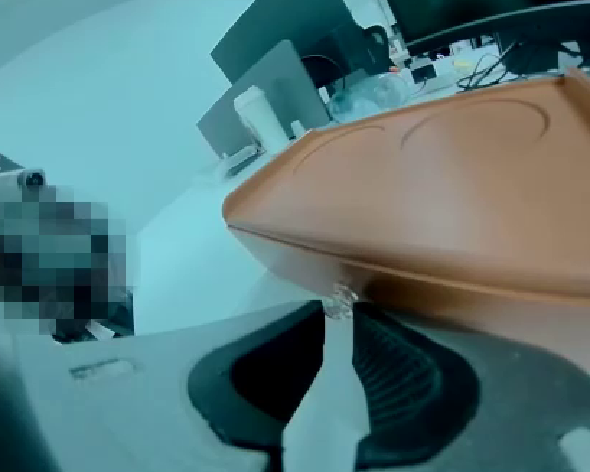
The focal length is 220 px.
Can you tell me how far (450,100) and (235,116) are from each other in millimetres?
818

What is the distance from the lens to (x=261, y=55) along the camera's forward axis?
2.103ft

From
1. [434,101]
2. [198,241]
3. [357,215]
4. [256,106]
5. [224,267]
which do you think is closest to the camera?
[357,215]

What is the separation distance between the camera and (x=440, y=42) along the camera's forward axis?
136mm

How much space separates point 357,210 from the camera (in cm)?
9.9

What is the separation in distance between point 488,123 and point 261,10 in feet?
2.66

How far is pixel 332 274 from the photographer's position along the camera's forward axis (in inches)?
4.90

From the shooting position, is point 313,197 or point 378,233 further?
point 313,197

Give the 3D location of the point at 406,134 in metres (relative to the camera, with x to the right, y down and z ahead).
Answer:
(0.072, -0.065, 0.119)

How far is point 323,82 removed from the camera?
601 millimetres

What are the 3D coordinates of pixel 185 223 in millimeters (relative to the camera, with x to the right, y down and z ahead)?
(-317, -29, 622)

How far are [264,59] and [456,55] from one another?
2.408 feet

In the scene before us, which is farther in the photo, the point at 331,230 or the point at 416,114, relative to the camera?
the point at 416,114

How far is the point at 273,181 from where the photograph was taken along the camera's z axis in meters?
0.20

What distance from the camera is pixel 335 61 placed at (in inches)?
20.78

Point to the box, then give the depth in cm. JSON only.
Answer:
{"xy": [483, 199], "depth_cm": 5.7}

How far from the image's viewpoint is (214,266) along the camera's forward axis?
0.32m

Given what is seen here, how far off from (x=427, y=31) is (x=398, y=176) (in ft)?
0.67
